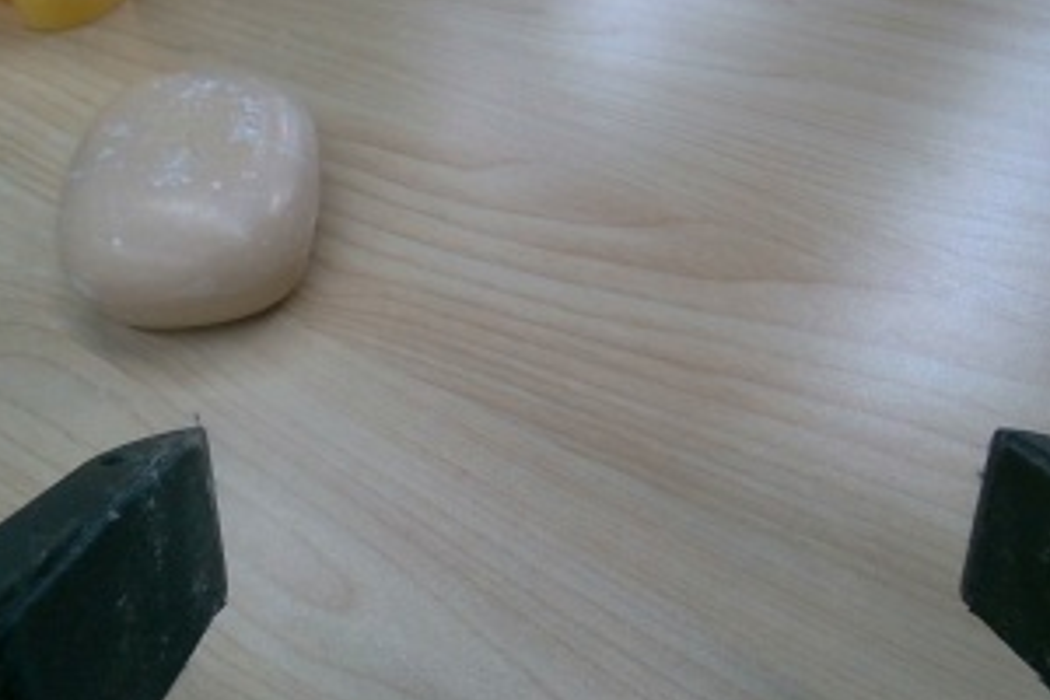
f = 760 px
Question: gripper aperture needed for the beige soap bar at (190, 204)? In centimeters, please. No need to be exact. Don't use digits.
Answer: Five centimetres.

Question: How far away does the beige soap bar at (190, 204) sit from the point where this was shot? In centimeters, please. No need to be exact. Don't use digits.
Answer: Sixteen centimetres.

